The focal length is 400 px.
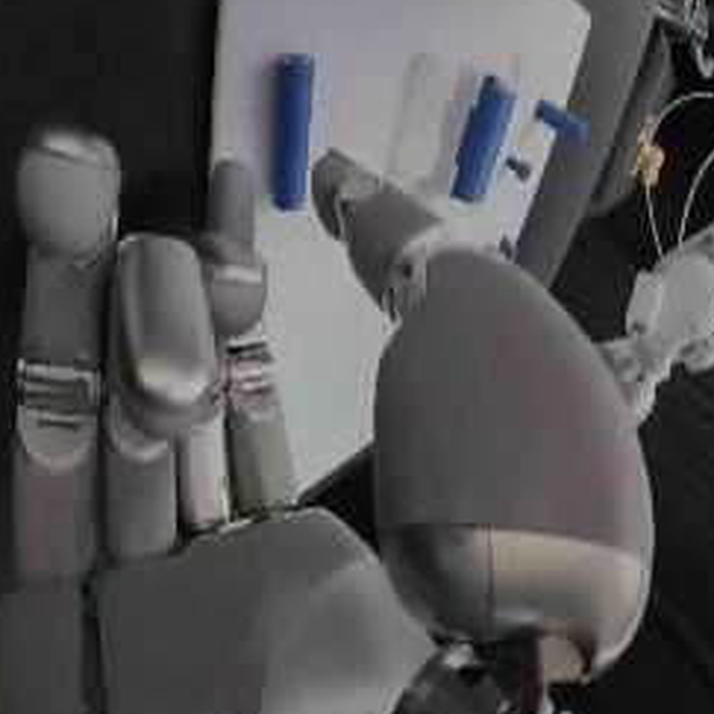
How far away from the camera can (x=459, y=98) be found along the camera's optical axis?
222mm

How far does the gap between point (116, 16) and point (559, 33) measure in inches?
13.52

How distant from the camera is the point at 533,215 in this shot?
46.0 cm

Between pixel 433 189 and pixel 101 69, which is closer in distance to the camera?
pixel 101 69

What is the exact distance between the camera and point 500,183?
1.068 ft

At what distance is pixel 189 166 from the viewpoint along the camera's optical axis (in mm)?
136

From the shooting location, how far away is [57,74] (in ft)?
0.28

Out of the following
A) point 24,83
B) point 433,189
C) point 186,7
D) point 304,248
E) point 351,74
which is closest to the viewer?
point 24,83

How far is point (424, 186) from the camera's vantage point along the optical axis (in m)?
0.24

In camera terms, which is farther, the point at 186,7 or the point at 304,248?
the point at 304,248

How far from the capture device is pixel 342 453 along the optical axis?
40.0 cm

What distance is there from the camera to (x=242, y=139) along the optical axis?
5.59 inches

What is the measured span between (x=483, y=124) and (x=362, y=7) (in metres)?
0.10

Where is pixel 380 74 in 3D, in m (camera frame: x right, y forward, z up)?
(0.014, 0.172, 0.108)

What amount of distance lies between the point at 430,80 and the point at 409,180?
2.02 inches

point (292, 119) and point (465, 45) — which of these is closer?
point (292, 119)

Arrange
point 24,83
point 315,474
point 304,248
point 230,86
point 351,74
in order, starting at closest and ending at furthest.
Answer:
point 24,83 < point 230,86 < point 351,74 < point 304,248 < point 315,474

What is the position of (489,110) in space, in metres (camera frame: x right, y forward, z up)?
(0.079, 0.204, 0.110)

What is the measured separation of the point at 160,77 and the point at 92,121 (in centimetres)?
2.7

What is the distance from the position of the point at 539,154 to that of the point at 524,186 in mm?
31

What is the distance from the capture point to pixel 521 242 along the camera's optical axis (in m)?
0.48

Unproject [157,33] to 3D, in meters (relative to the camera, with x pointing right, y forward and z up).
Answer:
(-0.064, 0.100, 0.085)

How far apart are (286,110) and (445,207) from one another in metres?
0.17
